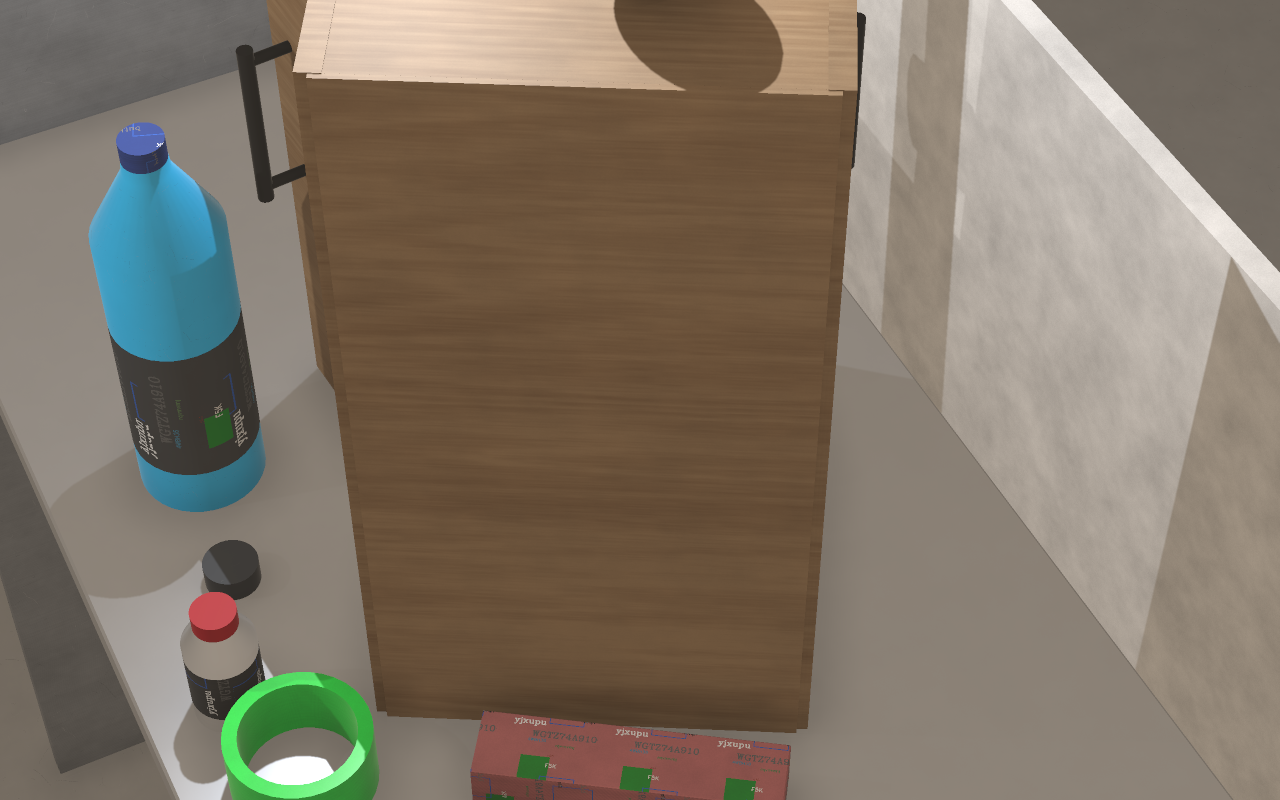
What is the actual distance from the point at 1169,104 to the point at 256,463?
1.80 metres

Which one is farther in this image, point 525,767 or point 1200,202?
point 1200,202

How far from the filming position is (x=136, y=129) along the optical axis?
5.432 feet

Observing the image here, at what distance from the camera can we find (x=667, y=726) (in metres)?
1.73

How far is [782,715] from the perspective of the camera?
1716 mm

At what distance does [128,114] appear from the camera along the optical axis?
2.12m

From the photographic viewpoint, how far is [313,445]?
1.89m

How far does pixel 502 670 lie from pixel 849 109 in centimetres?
52.1

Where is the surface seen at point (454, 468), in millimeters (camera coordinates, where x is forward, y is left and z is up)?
(1548, 107, -40)

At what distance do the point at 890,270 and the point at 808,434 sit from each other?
80.4 cm

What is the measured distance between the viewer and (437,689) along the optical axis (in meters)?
1.71

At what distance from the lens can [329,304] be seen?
1.45m

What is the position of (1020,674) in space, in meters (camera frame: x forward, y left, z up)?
(1.761, -0.251, -0.181)

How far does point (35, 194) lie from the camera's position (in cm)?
206.4

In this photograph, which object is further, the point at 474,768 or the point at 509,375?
the point at 474,768

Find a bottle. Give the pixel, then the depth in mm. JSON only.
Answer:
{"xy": [219, 657], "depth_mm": 1677}

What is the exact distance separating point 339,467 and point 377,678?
21.6cm

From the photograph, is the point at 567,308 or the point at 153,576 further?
the point at 153,576
